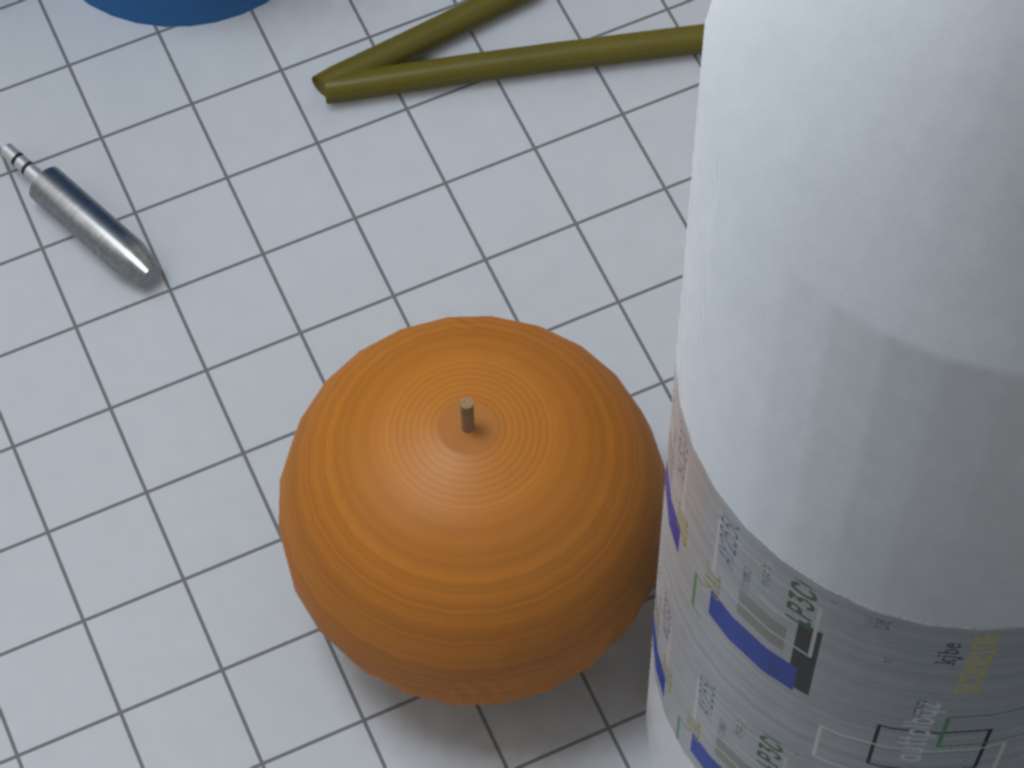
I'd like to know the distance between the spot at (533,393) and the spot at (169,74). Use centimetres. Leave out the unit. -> 16.7
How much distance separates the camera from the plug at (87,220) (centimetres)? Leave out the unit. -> 58.2
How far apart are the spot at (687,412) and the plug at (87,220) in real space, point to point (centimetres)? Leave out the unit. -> 23.3
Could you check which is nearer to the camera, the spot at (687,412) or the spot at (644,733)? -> spot at (687,412)
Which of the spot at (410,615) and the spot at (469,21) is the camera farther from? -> spot at (469,21)
